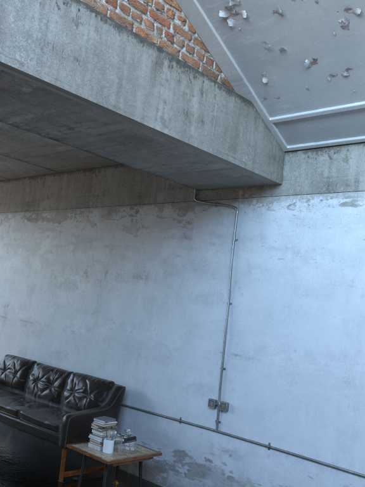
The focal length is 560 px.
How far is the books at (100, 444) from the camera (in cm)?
604.9
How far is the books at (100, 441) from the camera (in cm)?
605.1
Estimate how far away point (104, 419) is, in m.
6.082
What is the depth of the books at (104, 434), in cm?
607.8
